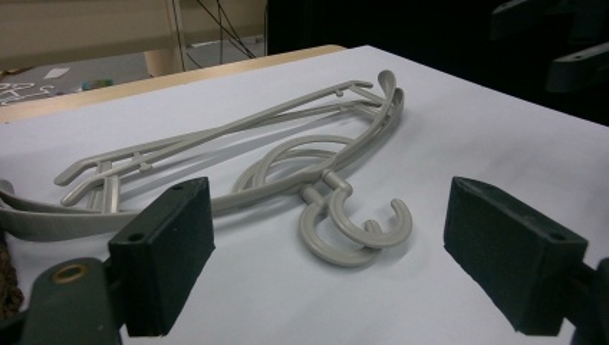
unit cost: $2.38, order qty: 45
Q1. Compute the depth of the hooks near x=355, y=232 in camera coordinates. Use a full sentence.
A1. The hooks near x=355, y=232 are at a depth of 8.8 inches.

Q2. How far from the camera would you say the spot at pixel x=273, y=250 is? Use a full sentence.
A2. The camera's distance to the spot at pixel x=273, y=250 comes out to 9.0 inches.

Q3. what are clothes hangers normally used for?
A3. They're used to hang up clothes, usually on a closet rod.

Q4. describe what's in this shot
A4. Gray plastic clothes hangers are lying on a white-covered table, with two dark gripper jaws open in the foreground.

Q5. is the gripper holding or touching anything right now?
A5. Nothing, the jaws are empty.

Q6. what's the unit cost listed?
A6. The unit cost is $2.38.

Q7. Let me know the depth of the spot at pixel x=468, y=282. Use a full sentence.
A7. The camera is separated from the spot at pixel x=468, y=282 by 8.6 inches.

